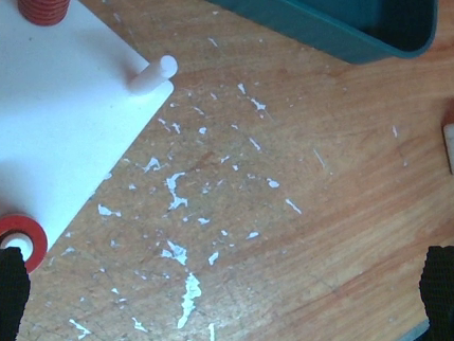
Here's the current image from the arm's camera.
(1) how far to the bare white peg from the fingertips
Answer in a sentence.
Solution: It's 16.4 centimeters.
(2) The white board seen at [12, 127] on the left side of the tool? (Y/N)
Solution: Y
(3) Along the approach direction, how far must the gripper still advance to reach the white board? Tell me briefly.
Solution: Around 14.6 centimeters to go.
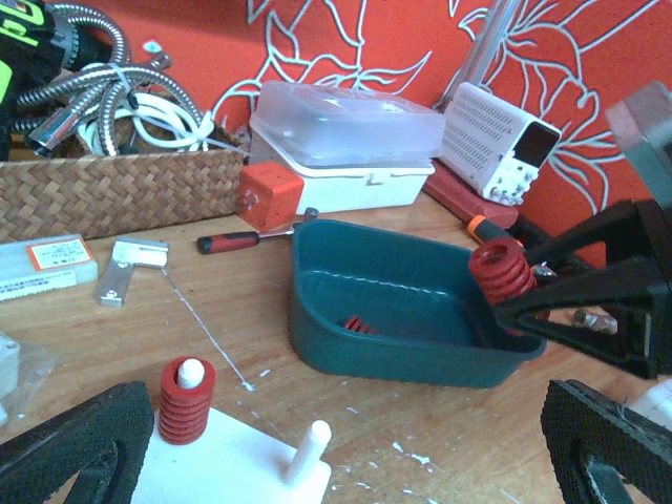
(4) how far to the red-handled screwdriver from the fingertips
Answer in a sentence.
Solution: It's 36.2 centimeters.
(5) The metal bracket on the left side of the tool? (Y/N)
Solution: Y
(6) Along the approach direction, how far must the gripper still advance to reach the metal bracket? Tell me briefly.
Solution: Around 23.2 centimeters to go.
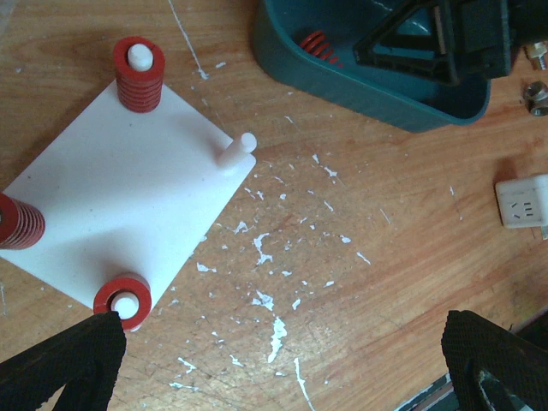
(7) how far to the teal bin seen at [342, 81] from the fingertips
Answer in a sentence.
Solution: It's 23.2 centimeters.
